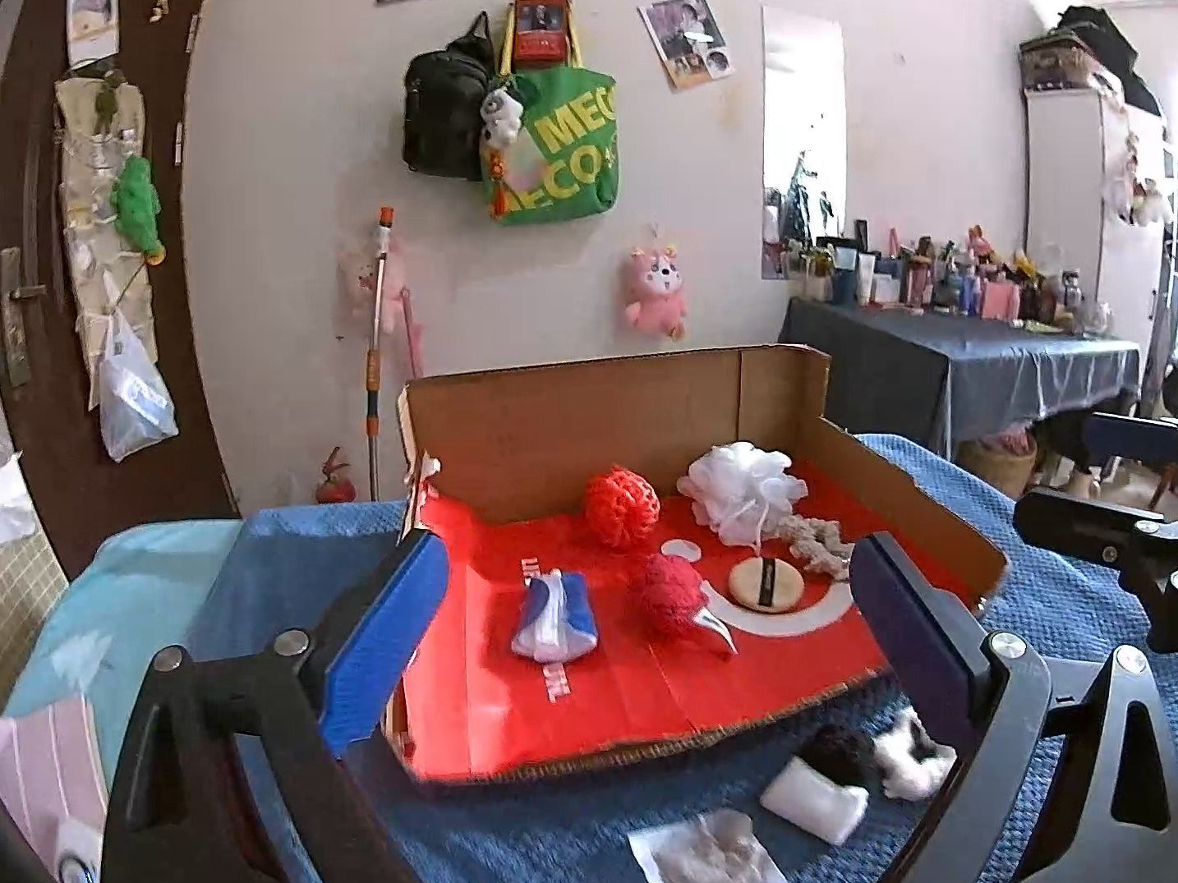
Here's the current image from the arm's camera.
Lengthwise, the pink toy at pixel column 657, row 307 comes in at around 0.22 m.
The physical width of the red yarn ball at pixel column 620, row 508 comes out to 0.06 m.
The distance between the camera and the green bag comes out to 1.05 m.
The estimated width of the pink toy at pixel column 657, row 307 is 0.14 m.
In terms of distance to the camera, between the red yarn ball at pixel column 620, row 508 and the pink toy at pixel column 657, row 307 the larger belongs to the pink toy.
